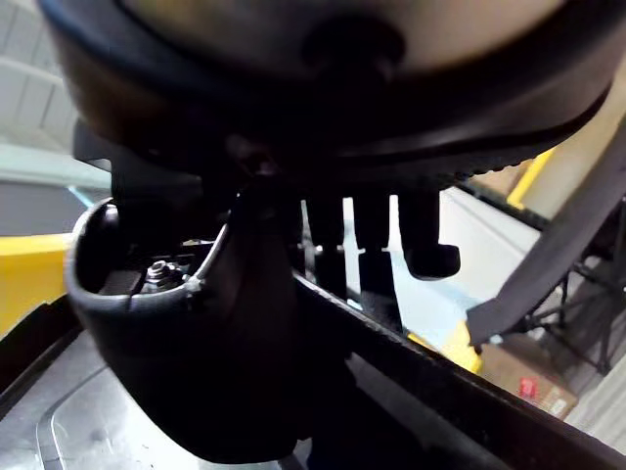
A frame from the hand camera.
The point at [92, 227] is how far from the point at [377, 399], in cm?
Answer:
7.3cm
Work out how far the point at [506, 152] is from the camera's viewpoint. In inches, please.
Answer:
2.5in
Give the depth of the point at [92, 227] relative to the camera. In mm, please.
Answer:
66mm
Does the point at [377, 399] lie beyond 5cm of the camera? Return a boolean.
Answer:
true
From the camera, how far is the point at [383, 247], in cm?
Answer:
12.7cm
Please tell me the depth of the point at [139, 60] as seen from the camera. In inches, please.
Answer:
1.9in
